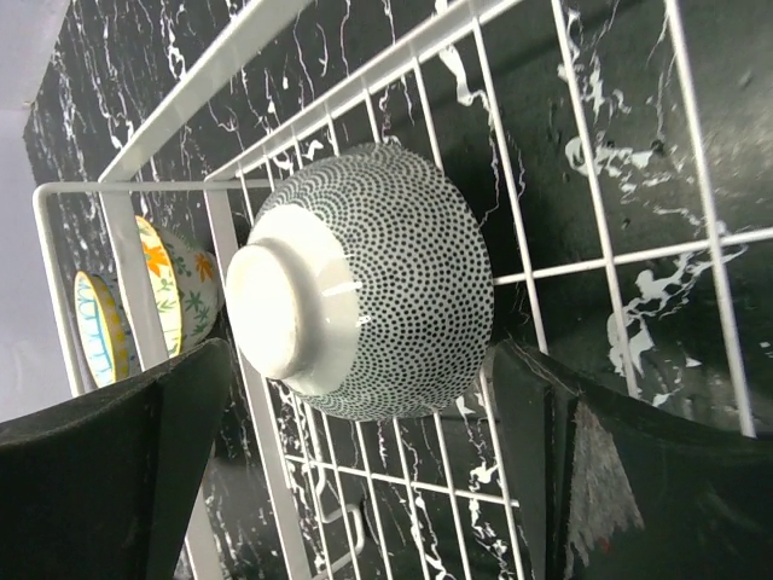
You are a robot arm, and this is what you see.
Input: how wide the bowl at (360, 283) is? (Unit: cm) Round it.
Output: I'd say 10 centimeters.
